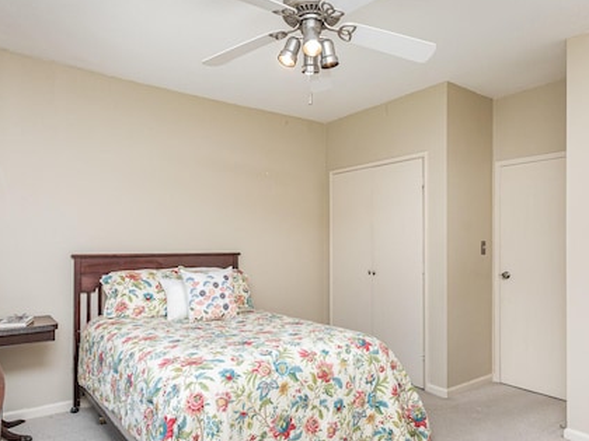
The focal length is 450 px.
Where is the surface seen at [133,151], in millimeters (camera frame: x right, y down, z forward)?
(-1290, -546, 3661)

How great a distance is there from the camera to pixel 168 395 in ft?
5.96

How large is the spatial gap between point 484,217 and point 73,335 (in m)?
3.49

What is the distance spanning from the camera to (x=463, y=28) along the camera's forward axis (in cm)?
279

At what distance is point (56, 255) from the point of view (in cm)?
329

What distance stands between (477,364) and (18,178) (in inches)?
154

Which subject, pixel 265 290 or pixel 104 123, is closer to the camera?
pixel 104 123

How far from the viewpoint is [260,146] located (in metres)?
4.40

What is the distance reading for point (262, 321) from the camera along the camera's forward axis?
3.02 m

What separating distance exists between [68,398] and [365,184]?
3111 millimetres

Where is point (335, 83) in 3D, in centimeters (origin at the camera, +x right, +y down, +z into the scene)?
(34, -111, 371)

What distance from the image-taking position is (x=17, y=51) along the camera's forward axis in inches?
125

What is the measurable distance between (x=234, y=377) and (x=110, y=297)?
5.30 feet

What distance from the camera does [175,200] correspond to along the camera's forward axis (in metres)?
3.85

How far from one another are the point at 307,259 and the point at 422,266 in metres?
1.31

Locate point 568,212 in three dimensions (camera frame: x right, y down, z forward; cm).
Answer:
(175, -5, 283)

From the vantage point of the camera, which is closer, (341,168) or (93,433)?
(93,433)

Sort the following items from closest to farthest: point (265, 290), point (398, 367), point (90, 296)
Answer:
point (398, 367) → point (90, 296) → point (265, 290)

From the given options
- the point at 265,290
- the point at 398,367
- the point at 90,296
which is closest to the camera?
the point at 398,367

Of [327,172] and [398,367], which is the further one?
[327,172]

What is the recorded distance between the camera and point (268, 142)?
4458mm

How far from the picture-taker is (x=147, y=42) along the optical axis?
2992 millimetres

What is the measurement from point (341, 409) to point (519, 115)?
9.88 feet
